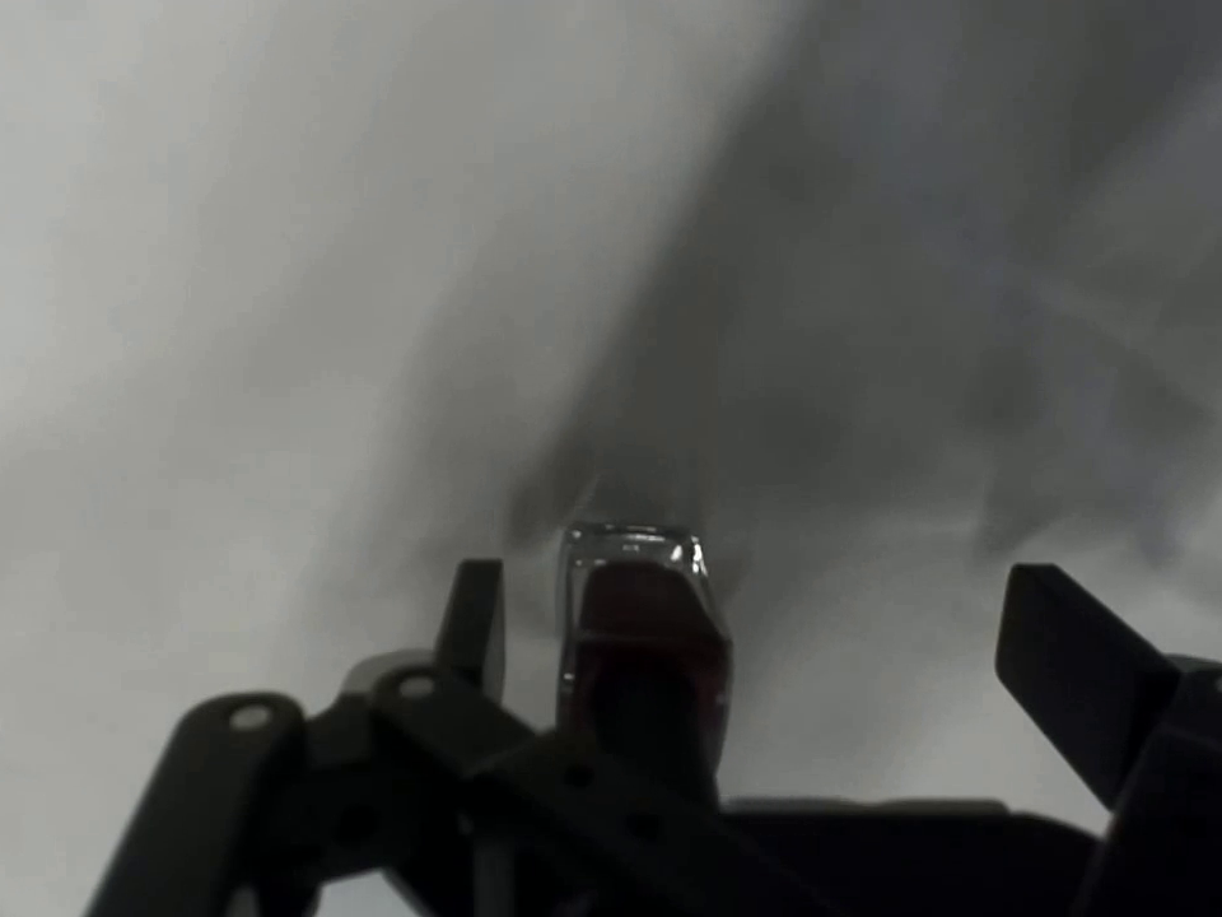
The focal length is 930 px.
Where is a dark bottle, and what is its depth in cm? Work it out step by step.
Pixel: (651, 611)
Opposite edges: (560, 659), (730, 662)
Size in the image = sqrt((730 - 560)**2 + (662 - 659)**2) = 170 px
Actual size ~ 2.6 cm
Depth = focal length * actual size / size in the image = 930 * 2.6 / 170 = 14.2 cm
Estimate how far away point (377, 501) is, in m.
0.180
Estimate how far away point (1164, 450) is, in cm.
17.9
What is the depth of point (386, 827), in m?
0.115
